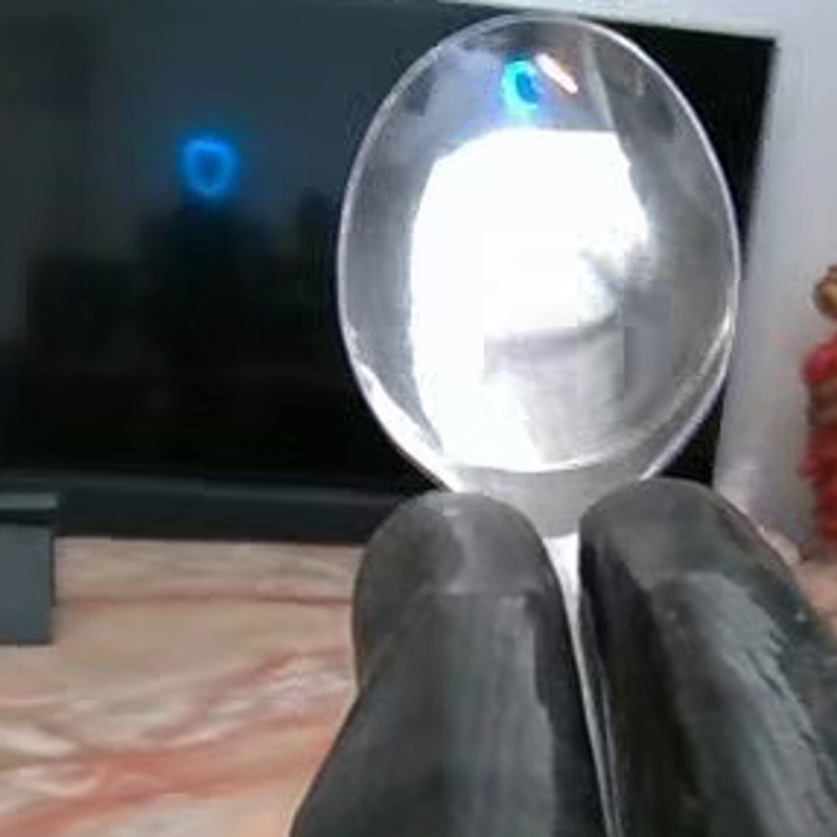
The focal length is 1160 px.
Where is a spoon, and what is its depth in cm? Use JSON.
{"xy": [543, 258], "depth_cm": 11.8}
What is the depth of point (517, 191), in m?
0.119
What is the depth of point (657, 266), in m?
0.118
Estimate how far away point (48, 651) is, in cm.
64.0
